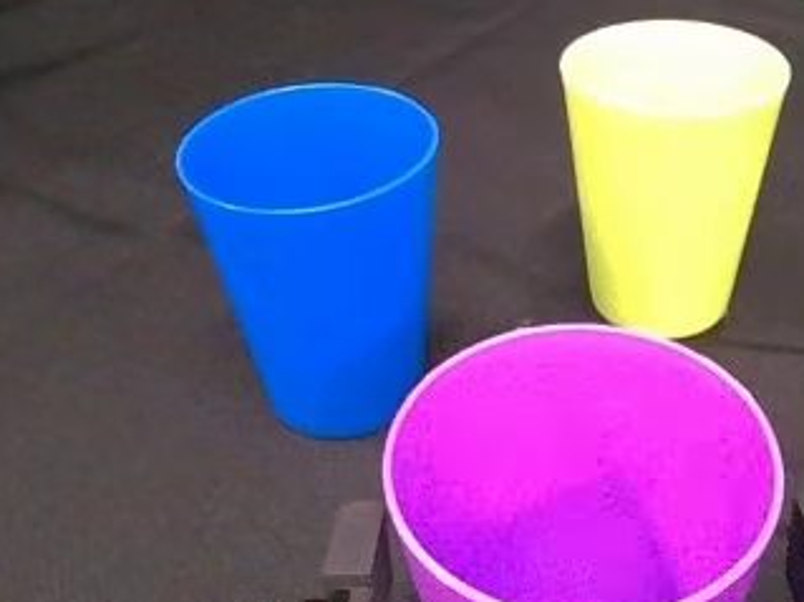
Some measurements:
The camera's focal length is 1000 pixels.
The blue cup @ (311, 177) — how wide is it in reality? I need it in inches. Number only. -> 2.1
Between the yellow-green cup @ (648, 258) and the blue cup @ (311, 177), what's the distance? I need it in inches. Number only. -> 3.9
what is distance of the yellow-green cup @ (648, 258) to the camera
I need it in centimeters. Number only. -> 28.3
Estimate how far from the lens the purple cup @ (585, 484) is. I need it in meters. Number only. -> 0.204
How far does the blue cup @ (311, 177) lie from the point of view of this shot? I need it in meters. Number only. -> 0.282
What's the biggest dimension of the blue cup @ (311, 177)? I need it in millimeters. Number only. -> 94
